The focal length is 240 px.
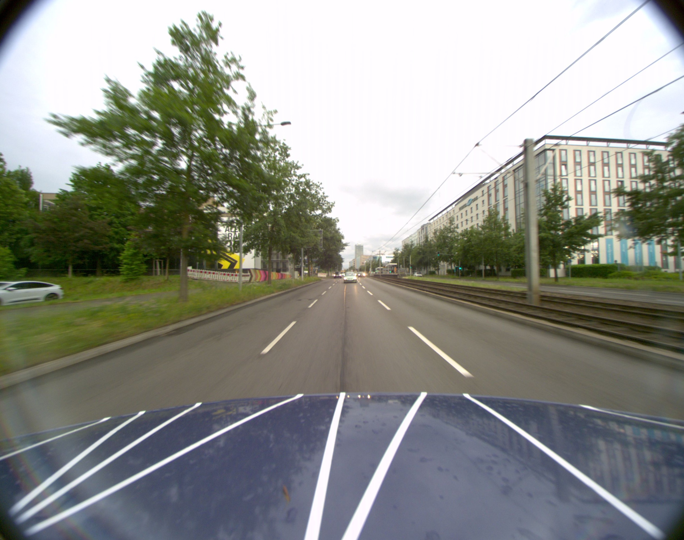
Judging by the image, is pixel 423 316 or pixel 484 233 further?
pixel 484 233

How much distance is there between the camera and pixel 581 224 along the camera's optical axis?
27.2 meters

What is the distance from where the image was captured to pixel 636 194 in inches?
719

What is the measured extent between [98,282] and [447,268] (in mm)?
77315

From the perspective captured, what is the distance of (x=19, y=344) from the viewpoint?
481cm

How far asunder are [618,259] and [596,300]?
162ft

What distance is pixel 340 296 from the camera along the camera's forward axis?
15.5 m

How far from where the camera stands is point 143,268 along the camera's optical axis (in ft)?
66.6

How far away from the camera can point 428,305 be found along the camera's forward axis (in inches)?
417

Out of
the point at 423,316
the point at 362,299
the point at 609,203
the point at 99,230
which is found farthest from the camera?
the point at 609,203

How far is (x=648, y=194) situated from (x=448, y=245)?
46001mm

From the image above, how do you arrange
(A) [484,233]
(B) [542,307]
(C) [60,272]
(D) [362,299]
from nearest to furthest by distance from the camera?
(B) [542,307] → (D) [362,299] → (C) [60,272] → (A) [484,233]

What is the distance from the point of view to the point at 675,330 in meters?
6.42

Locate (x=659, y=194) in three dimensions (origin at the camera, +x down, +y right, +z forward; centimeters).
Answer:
(-544, 2208, 1677)

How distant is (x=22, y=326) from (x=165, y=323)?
283 centimetres

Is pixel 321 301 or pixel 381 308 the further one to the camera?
pixel 321 301

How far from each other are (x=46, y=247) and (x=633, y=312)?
40545 mm

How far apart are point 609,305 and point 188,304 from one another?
18.3 m

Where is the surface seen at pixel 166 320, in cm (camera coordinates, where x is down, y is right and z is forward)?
(142, -531, 720)

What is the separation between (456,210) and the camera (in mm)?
78474

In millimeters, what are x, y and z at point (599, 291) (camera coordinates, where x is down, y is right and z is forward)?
(1506, 20548, 19276)

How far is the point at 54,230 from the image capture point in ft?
64.0

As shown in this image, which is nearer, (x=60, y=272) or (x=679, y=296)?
(x=679, y=296)
